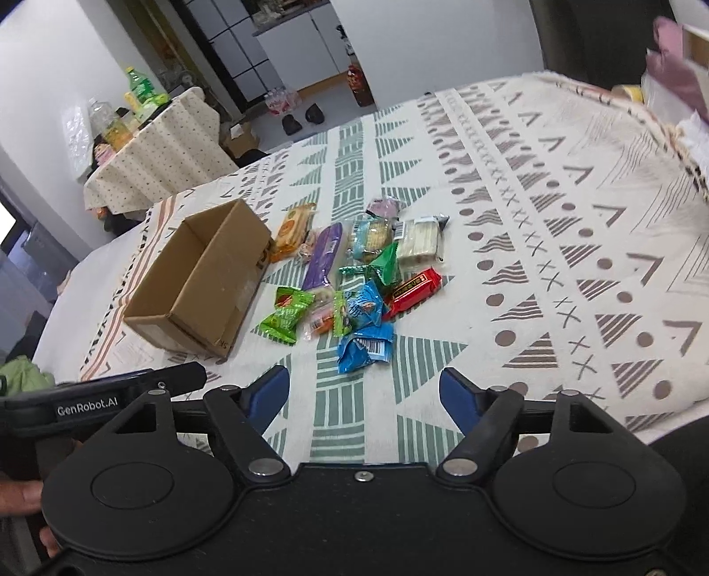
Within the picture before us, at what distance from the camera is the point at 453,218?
390mm

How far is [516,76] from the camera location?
0.549m

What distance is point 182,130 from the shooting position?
898 mm

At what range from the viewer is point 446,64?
1.300 meters

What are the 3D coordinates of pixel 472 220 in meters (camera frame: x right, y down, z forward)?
(0.130, -0.084, 0.376)

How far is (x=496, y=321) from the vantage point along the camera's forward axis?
0.282 m

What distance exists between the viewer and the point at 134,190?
91.3 cm

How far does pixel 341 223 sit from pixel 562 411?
42.0cm

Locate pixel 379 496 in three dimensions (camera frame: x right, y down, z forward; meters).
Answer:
(0.003, 0.036, 0.050)

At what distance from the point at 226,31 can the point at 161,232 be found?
290.6 cm

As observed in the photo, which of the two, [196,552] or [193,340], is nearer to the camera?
[196,552]

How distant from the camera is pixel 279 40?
2065 millimetres

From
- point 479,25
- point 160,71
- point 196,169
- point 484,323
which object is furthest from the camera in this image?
point 160,71

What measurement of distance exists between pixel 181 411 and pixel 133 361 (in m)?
0.542

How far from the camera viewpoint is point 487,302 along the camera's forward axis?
300 millimetres

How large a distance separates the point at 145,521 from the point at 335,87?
2913 mm

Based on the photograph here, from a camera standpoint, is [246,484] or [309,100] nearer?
[246,484]

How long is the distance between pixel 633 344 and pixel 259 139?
8.227 ft

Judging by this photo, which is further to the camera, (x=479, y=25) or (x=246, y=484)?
(x=479, y=25)

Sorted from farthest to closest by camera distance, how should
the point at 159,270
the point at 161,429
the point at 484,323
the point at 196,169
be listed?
the point at 196,169
the point at 159,270
the point at 484,323
the point at 161,429

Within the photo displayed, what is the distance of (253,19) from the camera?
2.079 m

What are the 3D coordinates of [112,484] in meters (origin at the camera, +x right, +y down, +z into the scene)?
(-0.046, 0.036, 0.040)

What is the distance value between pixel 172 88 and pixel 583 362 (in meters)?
3.495
